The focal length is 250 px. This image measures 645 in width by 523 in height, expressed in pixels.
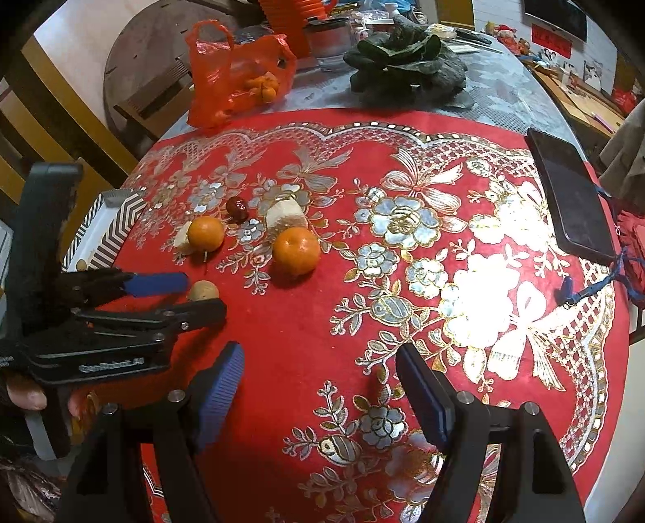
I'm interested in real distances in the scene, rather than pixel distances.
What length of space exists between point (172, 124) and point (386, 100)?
88.5 cm

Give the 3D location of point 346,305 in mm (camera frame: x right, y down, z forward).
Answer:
(16, 28, 161)

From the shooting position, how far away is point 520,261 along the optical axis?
0.139m

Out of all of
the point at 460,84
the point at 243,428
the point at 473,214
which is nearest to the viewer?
the point at 243,428

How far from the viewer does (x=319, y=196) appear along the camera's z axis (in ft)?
0.701

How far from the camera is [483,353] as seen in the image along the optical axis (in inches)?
4.79

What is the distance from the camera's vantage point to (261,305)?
178 mm

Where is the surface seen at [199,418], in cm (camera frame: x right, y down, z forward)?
(-3.9, 4.9, 6.1)

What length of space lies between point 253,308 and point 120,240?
27.7cm

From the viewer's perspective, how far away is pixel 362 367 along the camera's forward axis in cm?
14.0

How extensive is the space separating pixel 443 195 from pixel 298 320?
0.487 feet

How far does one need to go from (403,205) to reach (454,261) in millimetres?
60

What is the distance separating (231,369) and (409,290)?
0.116 meters

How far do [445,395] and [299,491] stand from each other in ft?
0.391

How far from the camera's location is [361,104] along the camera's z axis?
28.0 centimetres

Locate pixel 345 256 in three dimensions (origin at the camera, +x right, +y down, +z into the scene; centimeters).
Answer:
(1.6, -0.4, 17.9)

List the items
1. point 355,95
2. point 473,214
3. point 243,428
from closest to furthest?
point 243,428, point 473,214, point 355,95

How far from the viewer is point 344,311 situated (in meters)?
0.160

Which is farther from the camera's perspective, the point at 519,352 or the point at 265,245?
the point at 265,245

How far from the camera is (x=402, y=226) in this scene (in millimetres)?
178

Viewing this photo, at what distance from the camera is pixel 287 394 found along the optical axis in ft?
0.467

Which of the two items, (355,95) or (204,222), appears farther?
(355,95)
